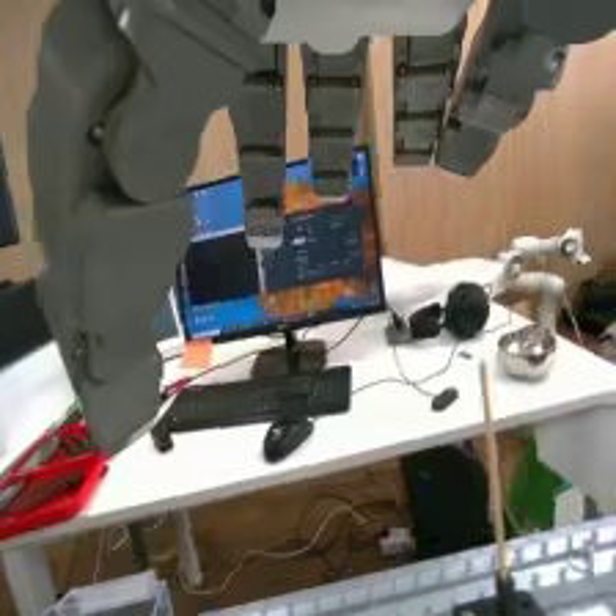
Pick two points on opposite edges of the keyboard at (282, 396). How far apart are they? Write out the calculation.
Physical size ≈ 43.6 cm
Endpoints: (161, 422), (349, 382)
Size in pixels = √((349 − 161)² + (422 − 382)²) = 192 px
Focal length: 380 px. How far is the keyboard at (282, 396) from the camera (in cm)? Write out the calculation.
Depth = focal length × physical size / size in pixels = 380 × 43.6 / 192 = 86.3 cm
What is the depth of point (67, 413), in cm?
108.9
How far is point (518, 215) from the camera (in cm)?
257.4
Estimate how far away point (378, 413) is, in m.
0.750
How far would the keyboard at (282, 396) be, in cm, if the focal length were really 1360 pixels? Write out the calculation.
Depth = focal length × physical size / size in pixels = 1360 × 43.6 / 192 = 308.8 cm
